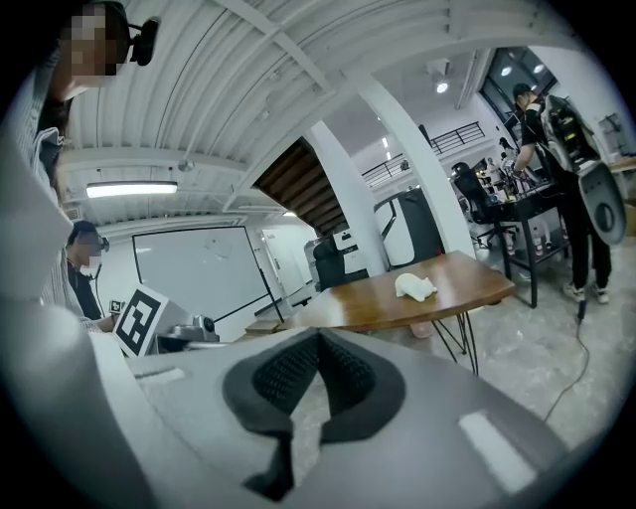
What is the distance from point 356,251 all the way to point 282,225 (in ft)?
9.86

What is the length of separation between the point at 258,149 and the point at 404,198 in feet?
6.95

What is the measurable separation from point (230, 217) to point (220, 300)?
237.4 cm

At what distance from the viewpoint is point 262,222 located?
4032mm

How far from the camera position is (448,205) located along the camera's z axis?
0.96m

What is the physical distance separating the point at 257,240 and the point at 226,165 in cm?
218.6

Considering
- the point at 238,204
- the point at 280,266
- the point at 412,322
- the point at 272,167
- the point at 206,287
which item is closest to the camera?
the point at 412,322

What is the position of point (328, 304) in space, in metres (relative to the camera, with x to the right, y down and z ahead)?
(0.052, 0.293, 0.845)

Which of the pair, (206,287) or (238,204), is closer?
(206,287)

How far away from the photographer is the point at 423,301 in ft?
1.45

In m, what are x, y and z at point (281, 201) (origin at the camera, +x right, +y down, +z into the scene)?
(-0.785, -1.102, 2.965)

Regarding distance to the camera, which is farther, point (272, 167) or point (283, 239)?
point (283, 239)

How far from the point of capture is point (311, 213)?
332.8cm

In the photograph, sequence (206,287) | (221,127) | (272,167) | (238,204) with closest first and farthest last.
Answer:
(206,287) < (221,127) < (272,167) < (238,204)

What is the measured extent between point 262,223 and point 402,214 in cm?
357.5

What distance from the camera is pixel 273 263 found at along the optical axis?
387.1 cm

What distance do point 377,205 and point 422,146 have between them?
89.9 centimetres

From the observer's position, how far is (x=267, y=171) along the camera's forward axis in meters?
2.38

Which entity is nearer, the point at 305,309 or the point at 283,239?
the point at 305,309

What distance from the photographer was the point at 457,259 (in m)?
0.60

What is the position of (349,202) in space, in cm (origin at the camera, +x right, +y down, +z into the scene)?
(35.6, -62.3, 172.2)

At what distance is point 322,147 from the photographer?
5.556 ft

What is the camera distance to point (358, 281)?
1.06m
